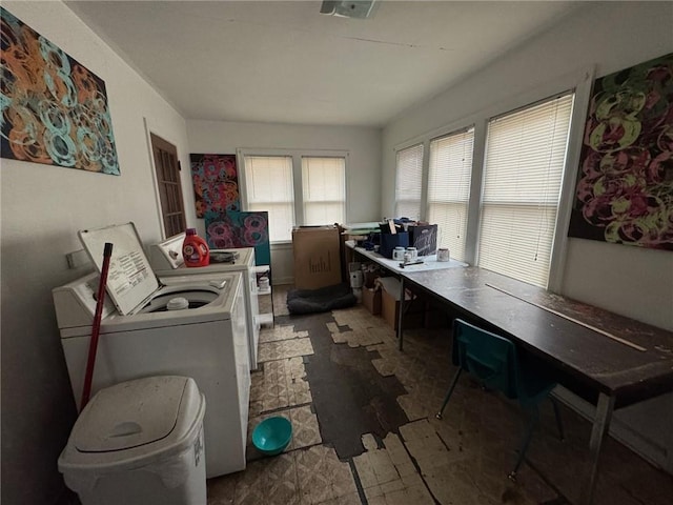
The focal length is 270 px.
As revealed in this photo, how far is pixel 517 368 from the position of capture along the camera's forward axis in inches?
52.0

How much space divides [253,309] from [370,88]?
8.16 feet

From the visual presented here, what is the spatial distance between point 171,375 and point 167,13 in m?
2.02

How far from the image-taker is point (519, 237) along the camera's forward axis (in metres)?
2.16

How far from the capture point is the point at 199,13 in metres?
1.58

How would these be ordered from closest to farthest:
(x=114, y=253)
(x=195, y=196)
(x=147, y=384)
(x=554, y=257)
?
(x=147, y=384) < (x=114, y=253) < (x=554, y=257) < (x=195, y=196)

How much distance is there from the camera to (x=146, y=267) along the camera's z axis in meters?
1.62

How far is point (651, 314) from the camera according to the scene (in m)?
1.42

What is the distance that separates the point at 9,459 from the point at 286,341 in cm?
185

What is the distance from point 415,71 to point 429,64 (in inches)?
5.7

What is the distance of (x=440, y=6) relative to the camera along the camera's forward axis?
1566mm

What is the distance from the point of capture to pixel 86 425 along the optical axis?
3.13 ft

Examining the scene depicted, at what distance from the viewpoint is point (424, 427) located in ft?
5.51

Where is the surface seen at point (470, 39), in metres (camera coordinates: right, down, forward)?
(0.96, -1.52, 1.92)

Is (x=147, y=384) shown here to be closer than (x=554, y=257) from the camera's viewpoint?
Yes

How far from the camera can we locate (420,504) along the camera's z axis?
4.17ft

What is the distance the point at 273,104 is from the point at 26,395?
10.4 feet

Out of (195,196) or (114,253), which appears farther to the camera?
(195,196)

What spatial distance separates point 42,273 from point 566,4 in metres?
3.14

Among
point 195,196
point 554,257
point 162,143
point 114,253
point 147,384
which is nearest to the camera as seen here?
point 147,384

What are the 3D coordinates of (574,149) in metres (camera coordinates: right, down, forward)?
(1.53, -0.66, 1.72)

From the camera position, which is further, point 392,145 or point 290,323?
point 392,145

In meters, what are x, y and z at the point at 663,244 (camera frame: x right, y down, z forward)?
(1.65, -0.04, 1.35)
